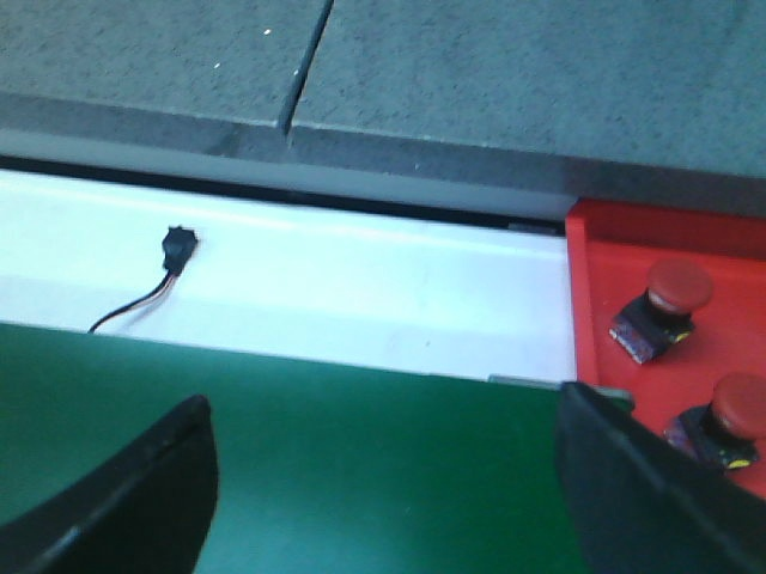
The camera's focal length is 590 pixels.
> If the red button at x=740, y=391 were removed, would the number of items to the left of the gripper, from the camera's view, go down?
No.
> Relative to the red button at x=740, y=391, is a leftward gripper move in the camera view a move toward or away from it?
Away from.
